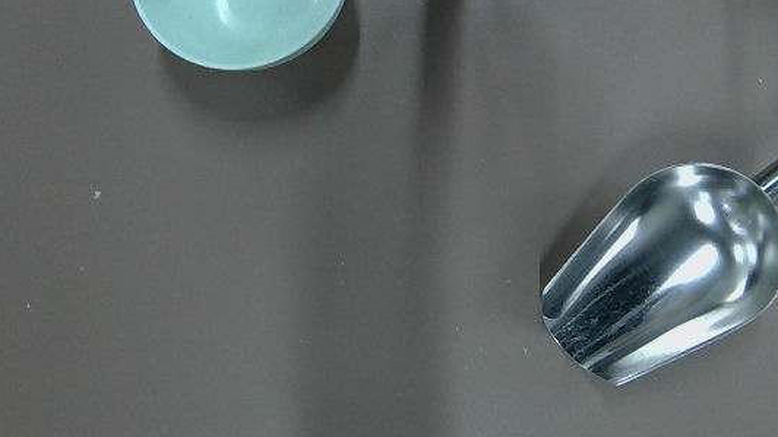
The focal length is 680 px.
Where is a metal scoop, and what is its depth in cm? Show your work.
Location: (685, 260)
Endpoints: (705, 164), (773, 300)
Size in pixels = √((773 − 705)² + (300 − 164)²) = 152 px
Physical size ≈ 8.3 cm
Distance from the camera = focal length × physical size / size in pixels = 680 × 8.3 / 152 = 37.1 cm
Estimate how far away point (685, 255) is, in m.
0.399
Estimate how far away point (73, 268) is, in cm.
44.2
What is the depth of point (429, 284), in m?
0.427
